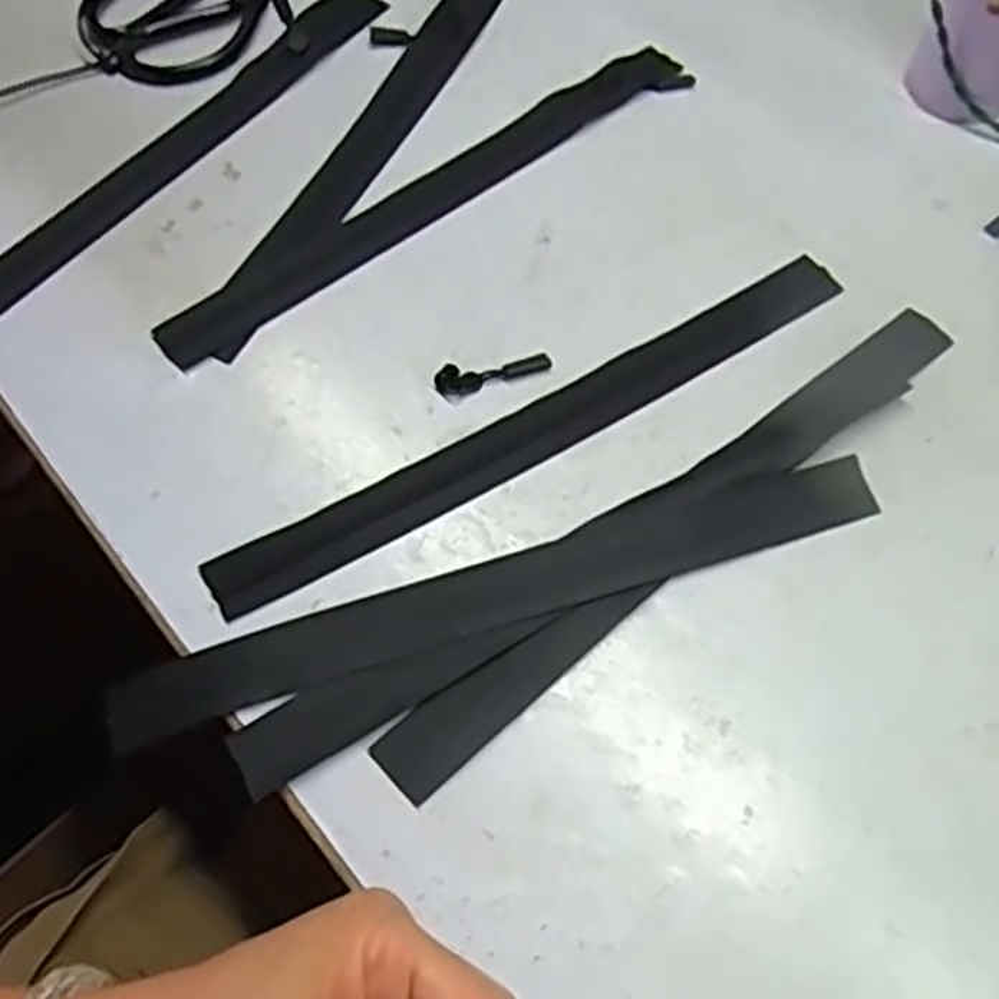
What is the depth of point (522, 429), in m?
0.450
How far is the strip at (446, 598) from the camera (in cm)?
40.7
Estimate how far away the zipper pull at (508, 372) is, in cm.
45.6
